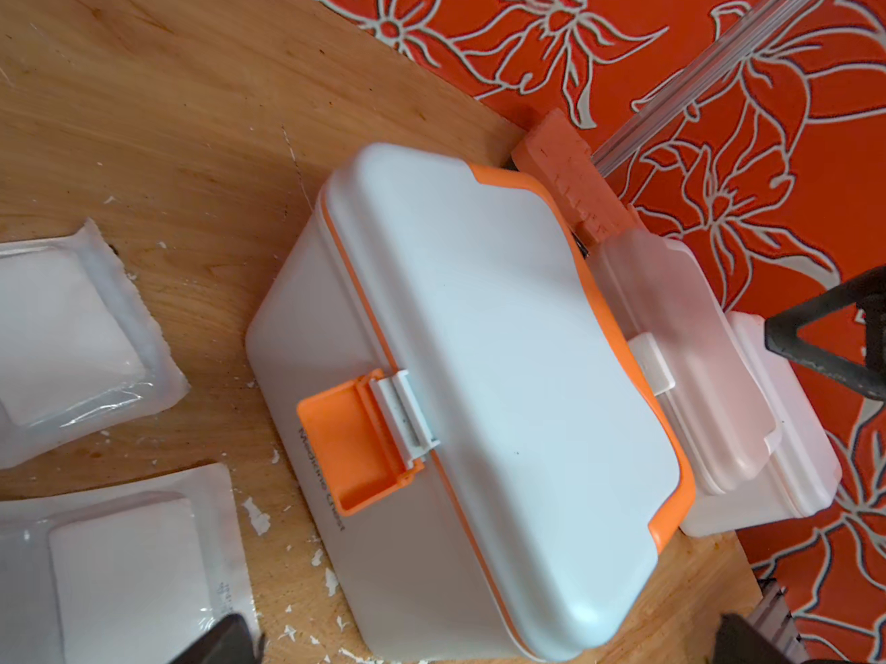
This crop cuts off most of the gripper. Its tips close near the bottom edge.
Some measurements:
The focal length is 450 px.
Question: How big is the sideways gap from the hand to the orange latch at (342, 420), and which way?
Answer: The side offset from the fingertips to the orange latch at (342, 420) works out to 0.06 meters to the left.

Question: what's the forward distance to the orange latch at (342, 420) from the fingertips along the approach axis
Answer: In the gripper's forward direction, the gap from the tips to the orange latch at (342, 420) measures 0.09 meters.

